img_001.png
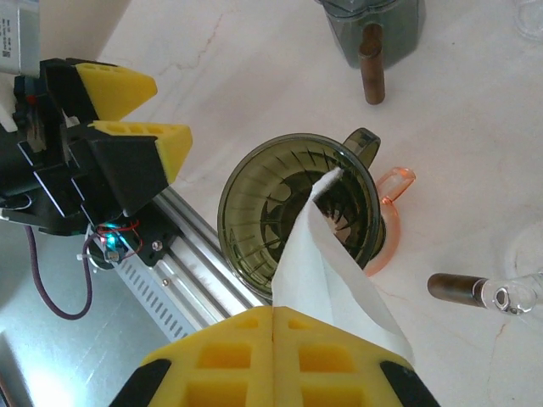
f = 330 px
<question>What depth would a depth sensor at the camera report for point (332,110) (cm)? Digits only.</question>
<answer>37.6</answer>
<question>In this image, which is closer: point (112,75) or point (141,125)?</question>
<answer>point (141,125)</answer>
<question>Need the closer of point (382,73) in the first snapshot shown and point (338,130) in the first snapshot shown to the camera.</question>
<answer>point (382,73) in the first snapshot shown</answer>
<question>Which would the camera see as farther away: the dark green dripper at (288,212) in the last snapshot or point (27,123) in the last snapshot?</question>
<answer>dark green dripper at (288,212) in the last snapshot</answer>
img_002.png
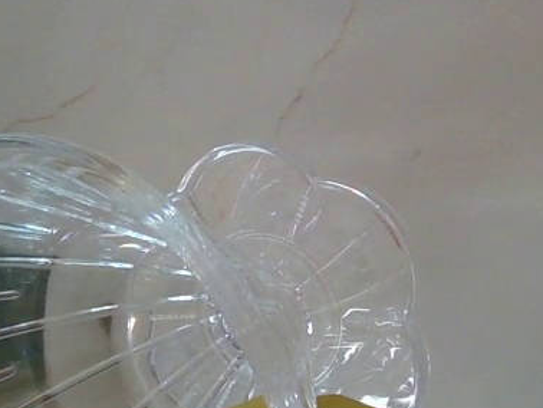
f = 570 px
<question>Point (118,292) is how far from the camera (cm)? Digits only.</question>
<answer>14.9</answer>
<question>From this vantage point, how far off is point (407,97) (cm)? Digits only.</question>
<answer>23.4</answer>
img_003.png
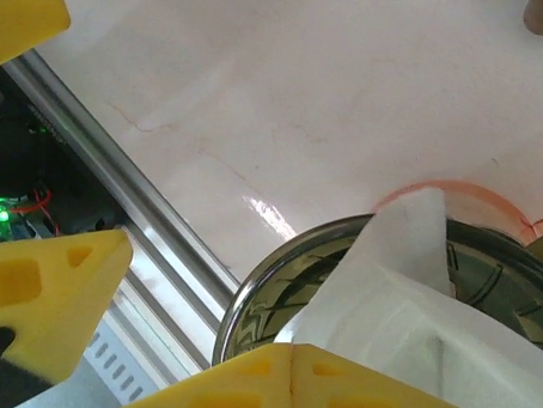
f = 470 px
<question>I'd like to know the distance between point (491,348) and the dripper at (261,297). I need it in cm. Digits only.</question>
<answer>6.1</answer>
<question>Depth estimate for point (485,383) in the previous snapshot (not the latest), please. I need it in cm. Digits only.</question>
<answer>21.1</answer>
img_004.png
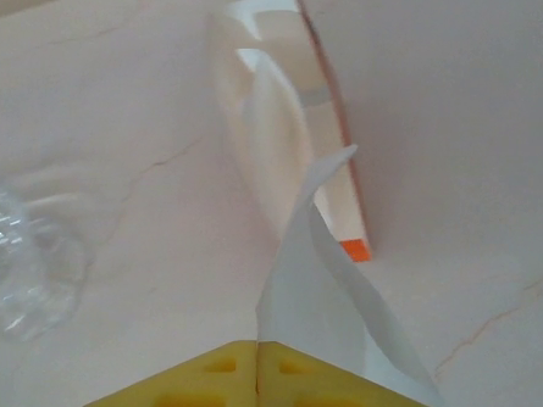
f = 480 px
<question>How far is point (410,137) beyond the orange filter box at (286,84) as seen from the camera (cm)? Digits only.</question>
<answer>9.5</answer>
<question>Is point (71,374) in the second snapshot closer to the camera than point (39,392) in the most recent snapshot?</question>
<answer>yes</answer>
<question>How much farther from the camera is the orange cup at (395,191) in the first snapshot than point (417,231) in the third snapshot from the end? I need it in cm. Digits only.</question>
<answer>6.5</answer>
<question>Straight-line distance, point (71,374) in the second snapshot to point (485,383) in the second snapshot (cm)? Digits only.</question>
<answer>15.0</answer>
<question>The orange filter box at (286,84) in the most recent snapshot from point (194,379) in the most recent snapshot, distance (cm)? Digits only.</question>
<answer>21.2</answer>
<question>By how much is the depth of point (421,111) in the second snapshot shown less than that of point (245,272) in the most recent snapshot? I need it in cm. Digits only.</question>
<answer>11.6</answer>
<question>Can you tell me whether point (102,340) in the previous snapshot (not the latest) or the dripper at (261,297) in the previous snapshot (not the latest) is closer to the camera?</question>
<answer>dripper at (261,297) in the previous snapshot (not the latest)</answer>
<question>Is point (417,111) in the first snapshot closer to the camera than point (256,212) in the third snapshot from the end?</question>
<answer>no</answer>
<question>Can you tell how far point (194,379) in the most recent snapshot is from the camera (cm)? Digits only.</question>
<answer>7.4</answer>
